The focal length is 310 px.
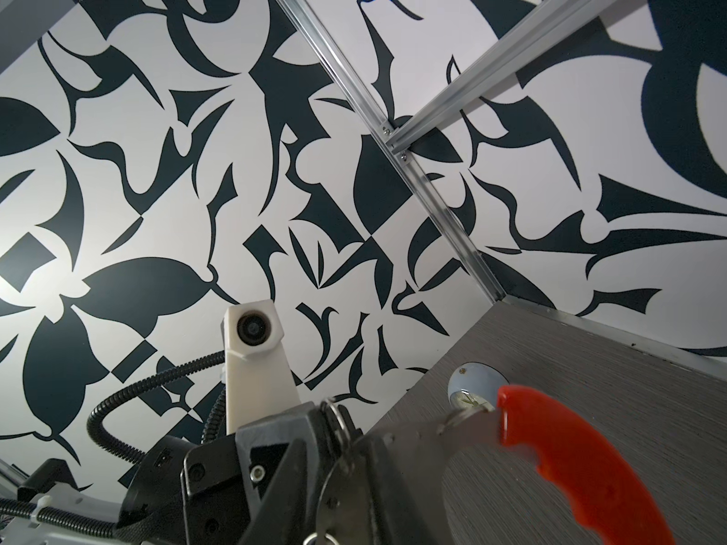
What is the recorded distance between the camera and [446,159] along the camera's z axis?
0.574 meters

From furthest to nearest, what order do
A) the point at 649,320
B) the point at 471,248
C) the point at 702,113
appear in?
the point at 471,248 → the point at 649,320 → the point at 702,113

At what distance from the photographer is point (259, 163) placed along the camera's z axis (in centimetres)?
61.2

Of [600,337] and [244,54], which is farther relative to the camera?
[244,54]

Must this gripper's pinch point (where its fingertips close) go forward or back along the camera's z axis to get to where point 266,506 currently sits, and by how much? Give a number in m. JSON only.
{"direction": "back", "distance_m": 0.029}

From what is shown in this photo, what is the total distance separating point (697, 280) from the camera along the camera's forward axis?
36.3 cm

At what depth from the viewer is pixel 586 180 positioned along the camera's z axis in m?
0.384

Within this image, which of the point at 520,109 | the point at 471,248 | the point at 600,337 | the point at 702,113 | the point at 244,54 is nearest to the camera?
the point at 702,113

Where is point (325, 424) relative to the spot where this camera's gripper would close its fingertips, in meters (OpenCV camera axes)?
(-0.005, -0.001, 0.014)

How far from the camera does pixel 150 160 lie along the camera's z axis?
1.837 feet

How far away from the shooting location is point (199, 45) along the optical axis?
559 millimetres

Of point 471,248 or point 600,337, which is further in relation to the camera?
point 471,248

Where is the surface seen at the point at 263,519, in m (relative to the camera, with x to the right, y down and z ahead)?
(-0.021, 0.048, 0.061)

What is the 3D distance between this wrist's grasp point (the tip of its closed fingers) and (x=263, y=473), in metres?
0.069

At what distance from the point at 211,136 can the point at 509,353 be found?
68.9cm

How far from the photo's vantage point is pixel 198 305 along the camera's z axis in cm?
61.7

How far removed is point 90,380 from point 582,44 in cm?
90.3

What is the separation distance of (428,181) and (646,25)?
435 millimetres

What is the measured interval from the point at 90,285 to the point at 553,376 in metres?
0.844

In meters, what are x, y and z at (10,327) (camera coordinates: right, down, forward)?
(-0.687, 0.100, 0.533)

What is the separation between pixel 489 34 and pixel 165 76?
1.838 feet

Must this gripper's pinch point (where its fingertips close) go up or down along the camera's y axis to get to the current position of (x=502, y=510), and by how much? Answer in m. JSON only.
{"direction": "down", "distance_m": 0.232}

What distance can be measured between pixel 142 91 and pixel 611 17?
685 mm

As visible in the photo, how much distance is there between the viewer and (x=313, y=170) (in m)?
0.641

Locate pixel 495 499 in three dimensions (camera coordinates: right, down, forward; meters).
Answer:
(0.173, 0.281, 0.416)

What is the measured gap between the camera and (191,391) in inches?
24.98

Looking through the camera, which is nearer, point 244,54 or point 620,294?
point 620,294
